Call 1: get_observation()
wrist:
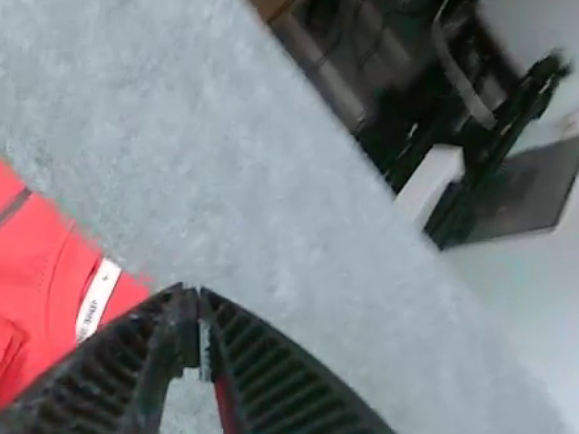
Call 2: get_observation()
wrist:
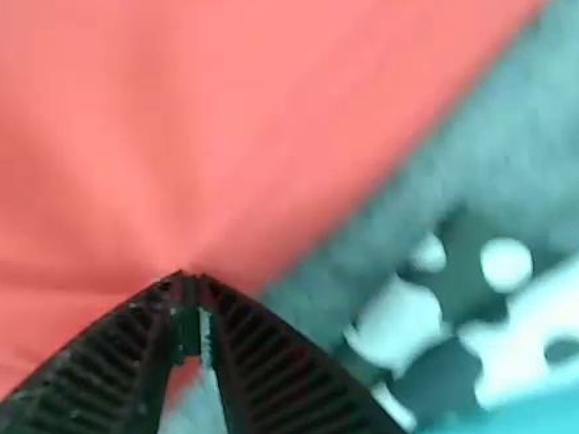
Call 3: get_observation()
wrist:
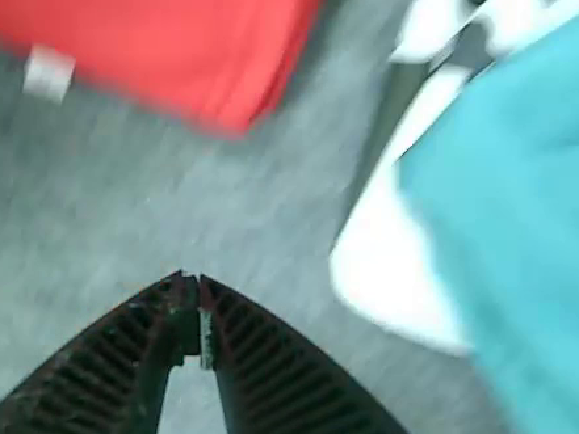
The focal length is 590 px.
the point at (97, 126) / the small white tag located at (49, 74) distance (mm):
24
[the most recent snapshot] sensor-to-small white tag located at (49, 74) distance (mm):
202
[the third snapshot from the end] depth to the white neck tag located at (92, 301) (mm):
274
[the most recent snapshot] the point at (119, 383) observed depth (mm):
97
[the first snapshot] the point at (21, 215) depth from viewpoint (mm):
276
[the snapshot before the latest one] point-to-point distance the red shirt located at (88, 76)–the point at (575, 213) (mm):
116
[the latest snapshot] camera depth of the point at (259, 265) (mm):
238
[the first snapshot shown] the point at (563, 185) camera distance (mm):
1037
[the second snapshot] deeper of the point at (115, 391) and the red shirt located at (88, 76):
red shirt located at (88, 76)
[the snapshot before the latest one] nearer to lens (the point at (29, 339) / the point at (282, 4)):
point at (282, 4)
